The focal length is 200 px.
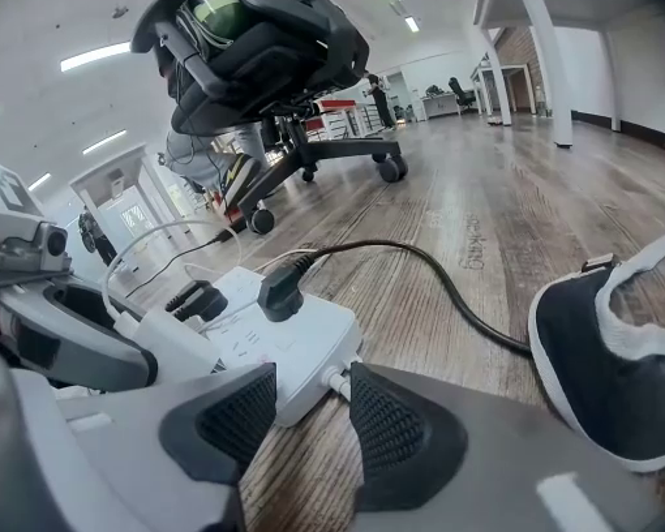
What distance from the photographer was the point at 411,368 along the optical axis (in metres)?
0.118

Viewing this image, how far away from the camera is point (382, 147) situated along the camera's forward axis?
0.436 meters

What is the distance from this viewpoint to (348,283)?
0.211 m

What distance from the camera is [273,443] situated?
0.315ft

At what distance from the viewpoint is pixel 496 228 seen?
0.658 ft

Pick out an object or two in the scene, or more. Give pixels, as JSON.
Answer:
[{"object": "office chair", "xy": [273, 30]}]

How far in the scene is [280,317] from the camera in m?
0.147

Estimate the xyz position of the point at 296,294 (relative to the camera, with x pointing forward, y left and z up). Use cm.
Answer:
(15.3, 2.8, -2.2)

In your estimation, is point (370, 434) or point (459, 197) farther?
point (459, 197)

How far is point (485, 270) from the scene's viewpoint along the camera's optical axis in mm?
160

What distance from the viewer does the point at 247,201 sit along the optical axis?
17.32 inches

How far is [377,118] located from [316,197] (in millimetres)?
5251

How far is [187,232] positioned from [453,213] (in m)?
1.723

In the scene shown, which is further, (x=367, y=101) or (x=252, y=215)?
(x=367, y=101)

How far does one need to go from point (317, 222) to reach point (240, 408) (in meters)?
0.380

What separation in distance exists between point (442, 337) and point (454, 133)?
145.4 cm

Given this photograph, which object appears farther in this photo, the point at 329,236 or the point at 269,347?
the point at 329,236

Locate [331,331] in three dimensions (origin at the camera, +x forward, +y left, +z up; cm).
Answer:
(12.7, 0.0, -4.4)
